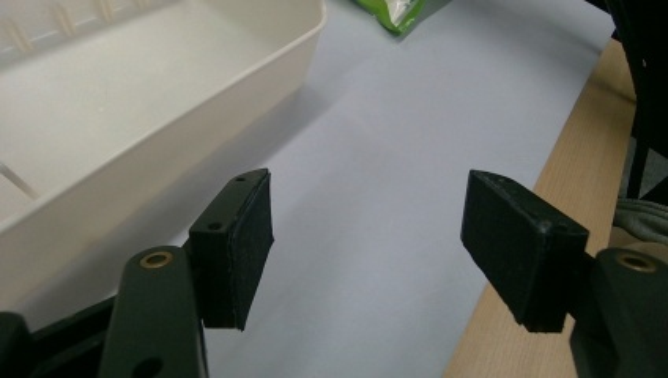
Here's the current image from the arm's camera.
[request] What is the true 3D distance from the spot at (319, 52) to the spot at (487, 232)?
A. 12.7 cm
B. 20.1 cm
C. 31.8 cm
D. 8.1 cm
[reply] B
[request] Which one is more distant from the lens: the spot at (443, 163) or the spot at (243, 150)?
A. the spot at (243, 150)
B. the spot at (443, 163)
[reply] B
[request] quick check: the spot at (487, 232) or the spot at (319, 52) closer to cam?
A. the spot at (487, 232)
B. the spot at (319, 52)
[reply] A
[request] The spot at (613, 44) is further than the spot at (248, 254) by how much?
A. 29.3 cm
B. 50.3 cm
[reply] A
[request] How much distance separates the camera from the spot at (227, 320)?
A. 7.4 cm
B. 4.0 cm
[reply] A
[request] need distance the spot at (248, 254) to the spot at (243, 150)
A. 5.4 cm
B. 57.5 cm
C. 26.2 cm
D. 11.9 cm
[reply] D
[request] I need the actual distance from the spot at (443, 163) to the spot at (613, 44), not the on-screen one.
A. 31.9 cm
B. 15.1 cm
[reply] A
